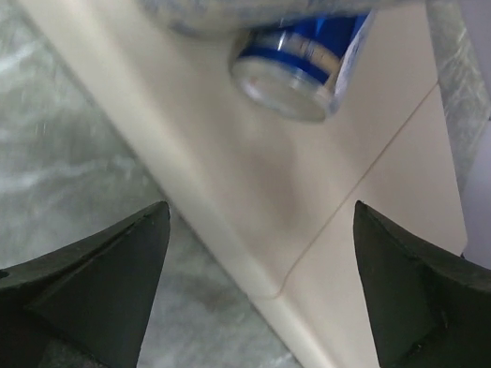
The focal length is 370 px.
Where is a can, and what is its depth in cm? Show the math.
Location: (293, 69)
Edges: (250, 35), (350, 73)
Size in pixels = sqrt((350 - 250)**2 + (73 - 35)**2) = 107 px
Actual size ~ 4.6 cm
Distance = focal length * actual size / size in pixels = 370 * 4.6 / 107 = 15.9 cm
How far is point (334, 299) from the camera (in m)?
0.272
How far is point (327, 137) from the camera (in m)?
0.239
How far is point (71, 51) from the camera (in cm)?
14.4
